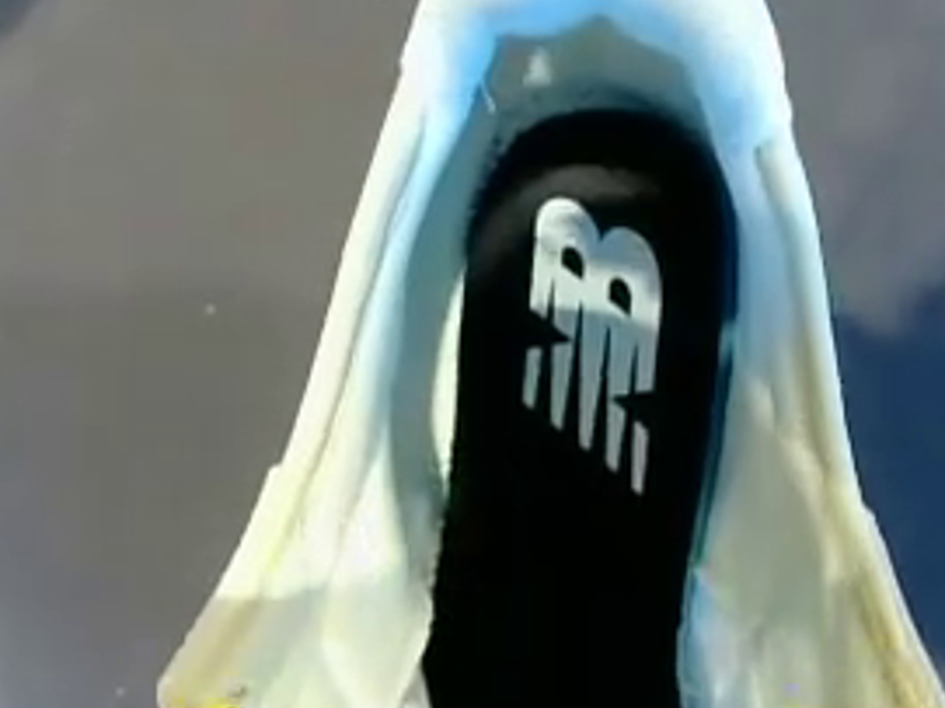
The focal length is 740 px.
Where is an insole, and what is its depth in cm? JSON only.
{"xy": [598, 256], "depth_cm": 14.8}
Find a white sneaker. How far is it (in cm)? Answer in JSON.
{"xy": [559, 312], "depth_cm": 15.1}
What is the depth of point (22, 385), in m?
0.197
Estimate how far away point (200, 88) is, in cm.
18.3
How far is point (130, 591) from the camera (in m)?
0.204
